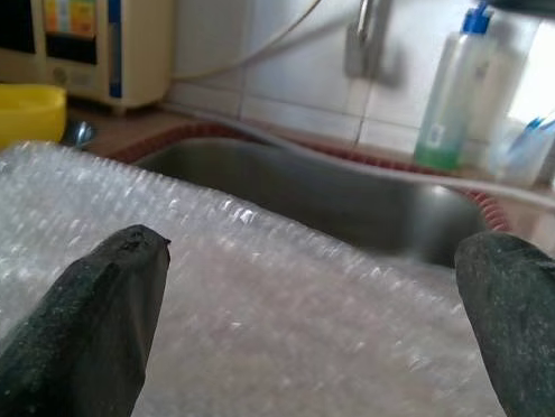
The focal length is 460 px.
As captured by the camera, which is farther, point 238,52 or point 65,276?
point 238,52

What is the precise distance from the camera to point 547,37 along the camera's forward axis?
59.6cm

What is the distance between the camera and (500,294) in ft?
0.273

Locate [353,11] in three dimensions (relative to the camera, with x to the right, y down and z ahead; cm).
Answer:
(10.7, -27.7, 63.9)

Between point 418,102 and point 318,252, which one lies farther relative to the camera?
point 418,102

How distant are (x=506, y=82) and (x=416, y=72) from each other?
0.397 ft

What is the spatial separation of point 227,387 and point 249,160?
478mm

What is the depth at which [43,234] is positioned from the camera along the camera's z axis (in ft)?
0.868

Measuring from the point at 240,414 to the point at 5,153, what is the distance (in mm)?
280

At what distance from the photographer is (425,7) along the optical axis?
61.9cm

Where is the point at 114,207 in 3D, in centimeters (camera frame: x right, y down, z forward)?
(-10.8, 0.0, 29.6)

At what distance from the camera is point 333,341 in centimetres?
21.3

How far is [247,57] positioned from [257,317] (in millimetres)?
548

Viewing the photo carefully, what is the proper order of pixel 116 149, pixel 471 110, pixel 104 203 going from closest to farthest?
pixel 104 203, pixel 116 149, pixel 471 110

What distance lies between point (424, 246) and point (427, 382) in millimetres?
433

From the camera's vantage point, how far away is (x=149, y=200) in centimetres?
30.6

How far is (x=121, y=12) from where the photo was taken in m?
0.542

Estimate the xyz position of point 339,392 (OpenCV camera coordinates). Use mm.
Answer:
(27, 80, 193)

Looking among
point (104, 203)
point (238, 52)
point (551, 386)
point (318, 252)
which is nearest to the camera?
point (551, 386)

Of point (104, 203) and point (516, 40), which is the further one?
point (516, 40)

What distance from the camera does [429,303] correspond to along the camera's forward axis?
0.242 metres

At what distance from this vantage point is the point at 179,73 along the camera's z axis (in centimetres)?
72.0

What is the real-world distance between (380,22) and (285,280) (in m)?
0.508
